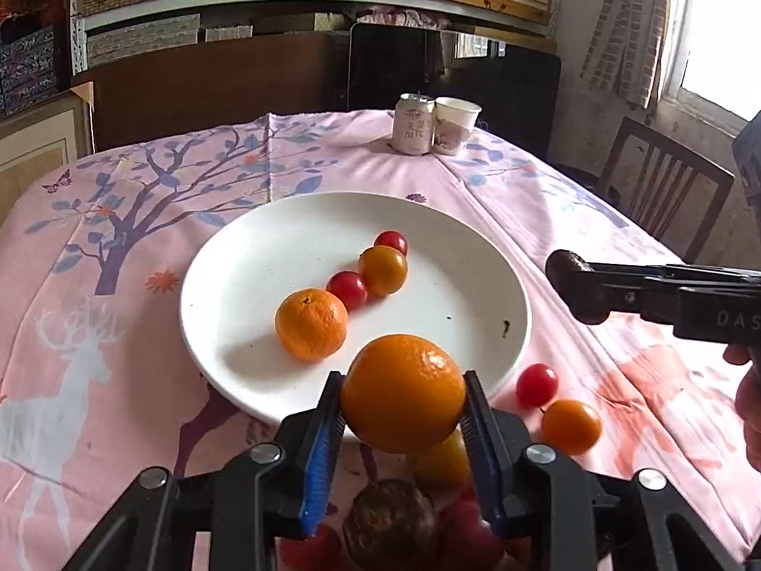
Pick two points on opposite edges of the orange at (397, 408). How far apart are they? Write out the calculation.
Actual size ≈ 3.6 cm
Edge pixels: (383, 451), (423, 337)
Apparent size = sqrt((423 - 383)^2 + (451 - 337)^2) = 121 px
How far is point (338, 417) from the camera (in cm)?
10.4
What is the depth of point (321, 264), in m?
0.324
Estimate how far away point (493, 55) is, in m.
1.250
